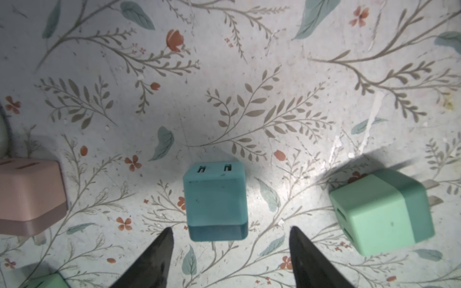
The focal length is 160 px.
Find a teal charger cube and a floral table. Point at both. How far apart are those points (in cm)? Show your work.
Teal charger cube: at (215, 199), depth ≈ 10.3 cm
Floral table: at (249, 74), depth ≈ 10.8 cm
Difference across the image ≈ 7.9 cm
Depth difference = 10.8 - 10.3 = 0.5 cm
Total distance = √(difference across the image² + depth difference²) = √(7.9² + 0.5²) = 7.9 cm
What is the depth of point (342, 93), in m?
0.109
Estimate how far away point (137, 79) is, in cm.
11.1
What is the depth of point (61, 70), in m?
0.111
